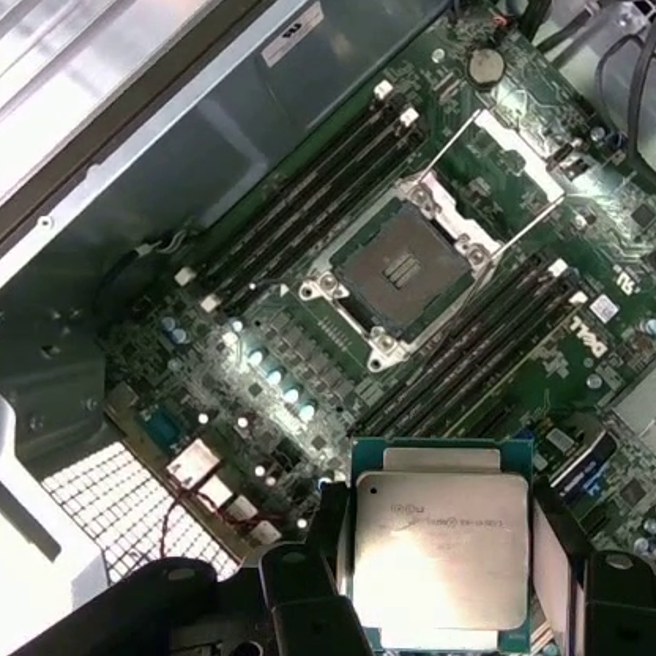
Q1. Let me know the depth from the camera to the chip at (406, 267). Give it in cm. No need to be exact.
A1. approximately 35cm

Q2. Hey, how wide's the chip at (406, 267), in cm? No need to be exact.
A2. approximately 6cm

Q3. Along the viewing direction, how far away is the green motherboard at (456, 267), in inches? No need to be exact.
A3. approximately 14in

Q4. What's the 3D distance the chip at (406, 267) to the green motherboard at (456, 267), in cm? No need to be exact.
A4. approximately 3cm

